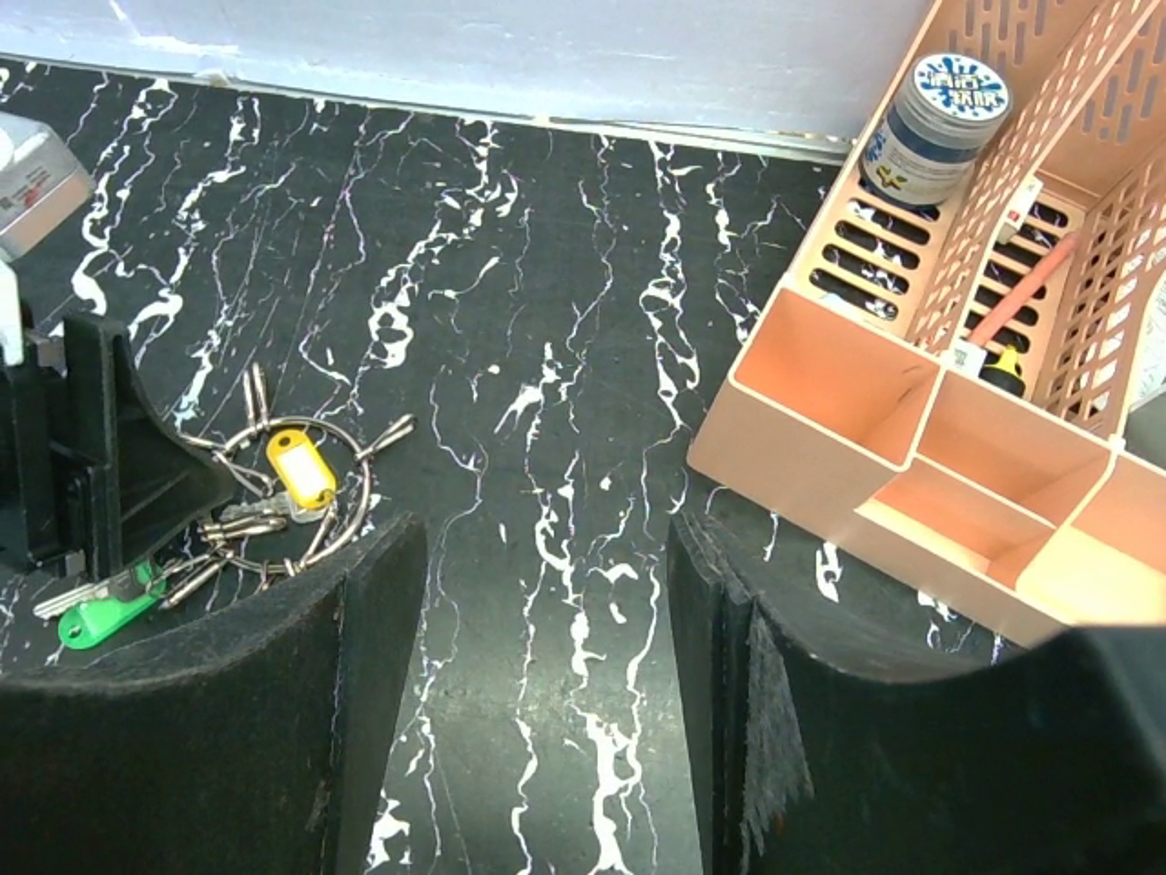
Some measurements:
* **the yellow key seen at (310, 482) measured width:** 0.9 in
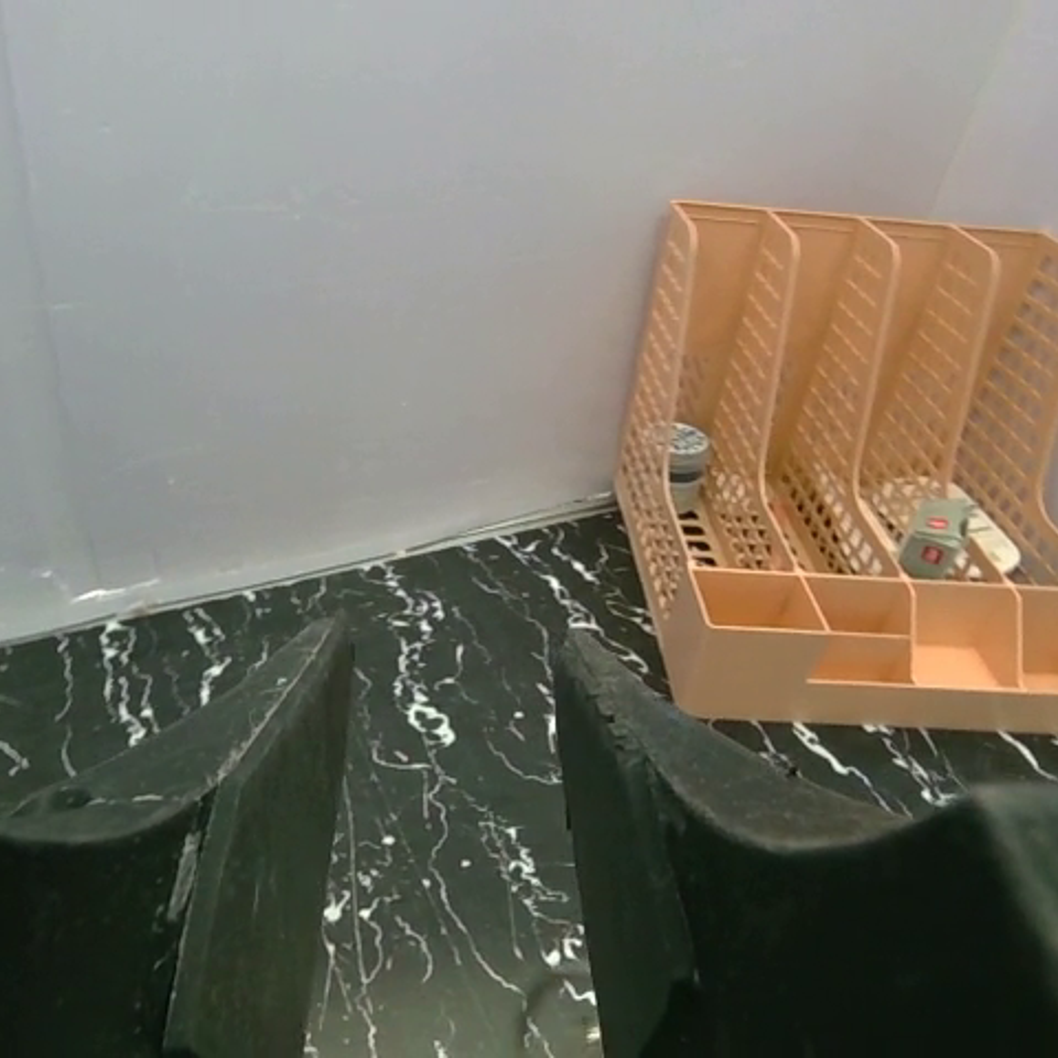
* **the orange slotted organizer seen at (869, 364) measured width:** 14.0 in
